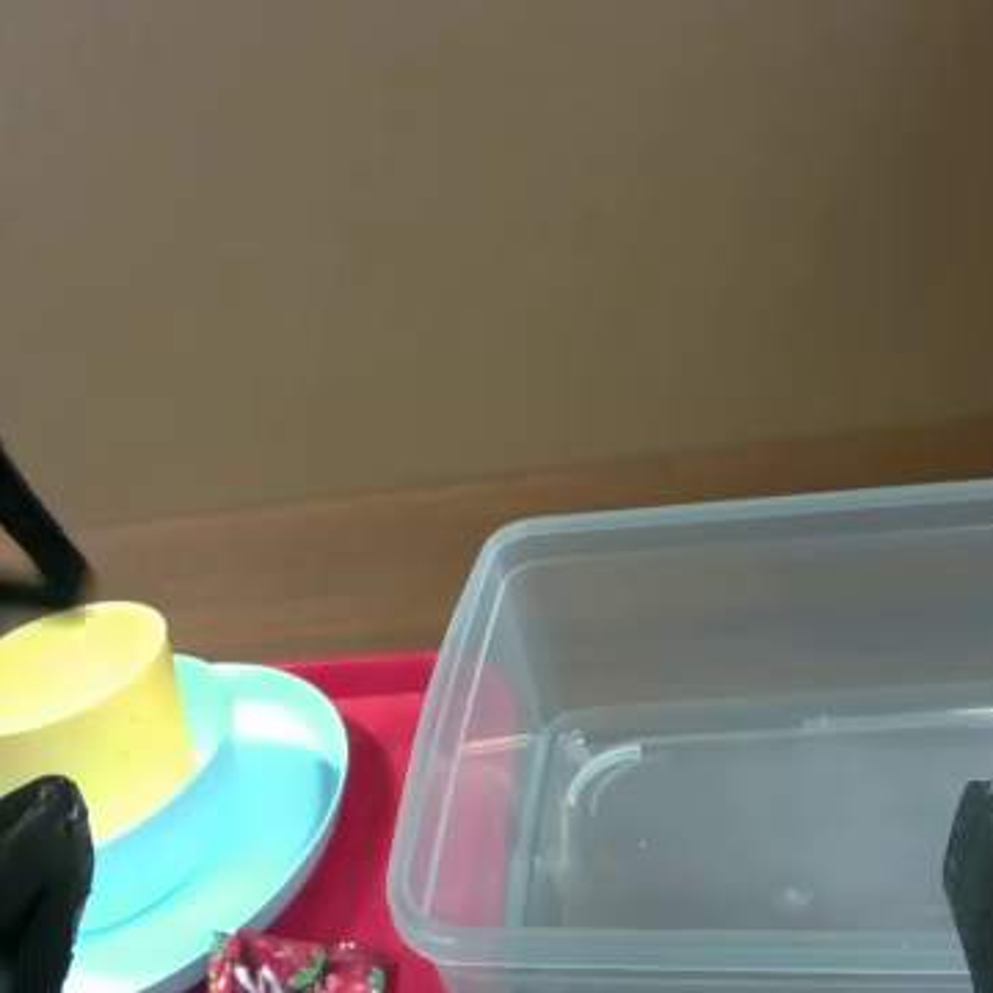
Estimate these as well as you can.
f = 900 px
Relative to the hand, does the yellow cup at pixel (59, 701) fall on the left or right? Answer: With respect to the fingers, the yellow cup at pixel (59, 701) is located on the left.
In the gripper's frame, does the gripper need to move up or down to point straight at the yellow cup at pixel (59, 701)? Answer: In the gripper frame, pointing straight at the yellow cup at pixel (59, 701) requires the gripper to move down.
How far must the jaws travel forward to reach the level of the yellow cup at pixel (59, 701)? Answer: The forward distance from the fingertips along the gripper's axis to the yellow cup at pixel (59, 701) is 17.5 cm.
